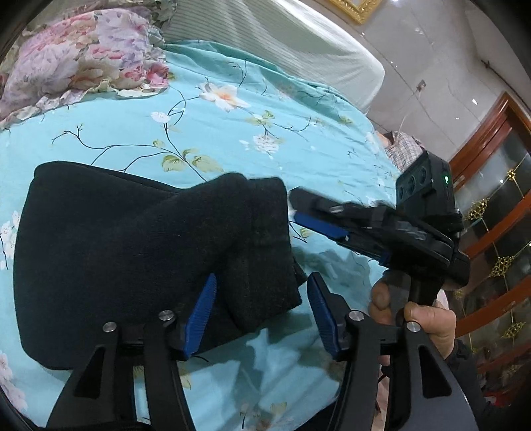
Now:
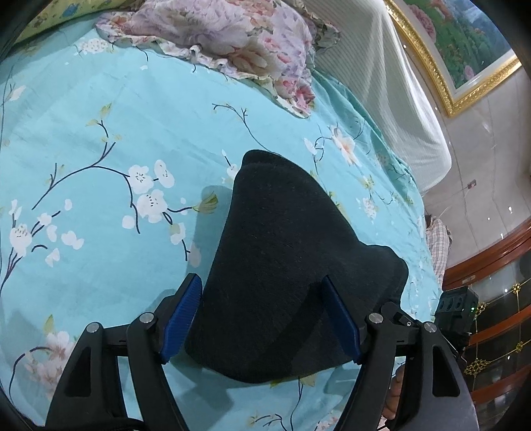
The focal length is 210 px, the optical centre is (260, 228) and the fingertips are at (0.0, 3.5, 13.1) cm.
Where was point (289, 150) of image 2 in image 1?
[129, 134]
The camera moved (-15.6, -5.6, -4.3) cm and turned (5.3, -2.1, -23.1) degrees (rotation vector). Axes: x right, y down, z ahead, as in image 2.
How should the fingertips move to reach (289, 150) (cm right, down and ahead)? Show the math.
Same point in image 1: (129, 134)
Lens distortion: too large to triangulate
Depth by eye ≈ 28.7 cm
Right of the camera ≈ 4.2 cm
Down from the camera ≈ -11.3 cm
Offset = (right, down, depth) − fingertips = (4.2, -11.3, 28.7) − (0.0, 3.5, 13.1) = (4.2, -14.8, 15.6) cm
Is that point where the fingertips would close? no
